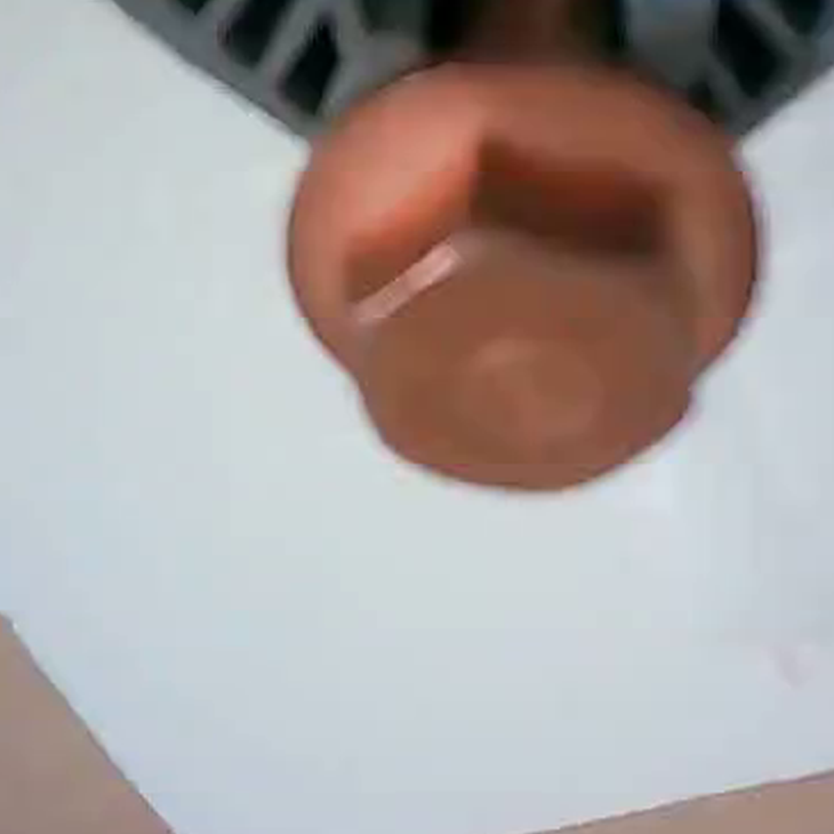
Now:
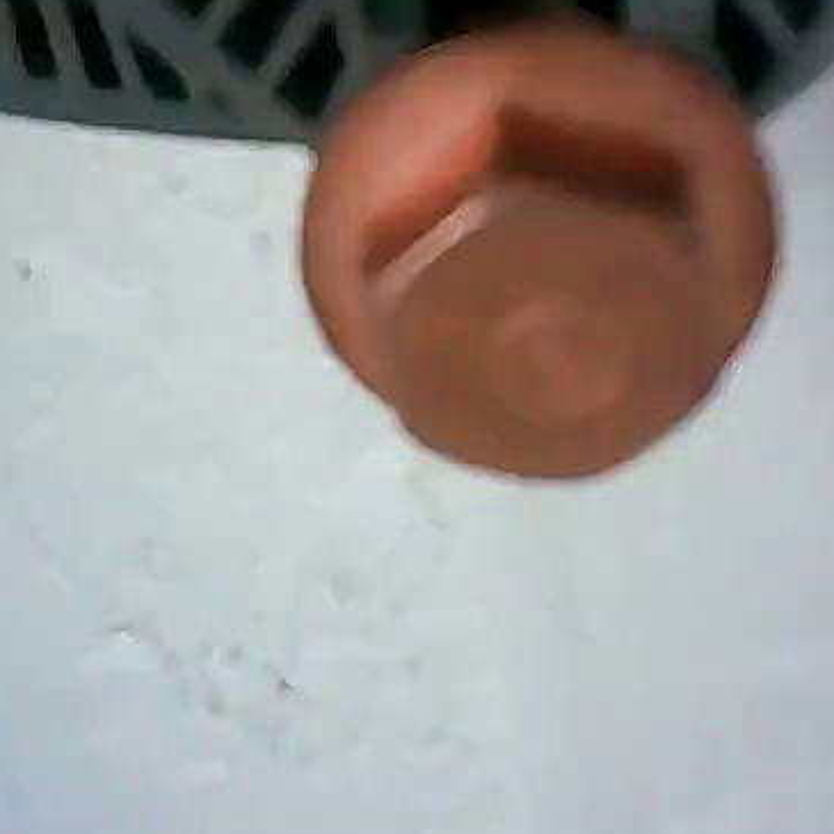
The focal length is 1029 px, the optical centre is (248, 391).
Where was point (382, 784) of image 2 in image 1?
out of view
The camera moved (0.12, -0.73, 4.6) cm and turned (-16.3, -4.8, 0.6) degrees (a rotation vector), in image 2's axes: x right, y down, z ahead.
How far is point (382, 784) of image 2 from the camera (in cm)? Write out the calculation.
In image 1: out of view, so can't triangulate
Estimated depth ≈ 21.6 cm
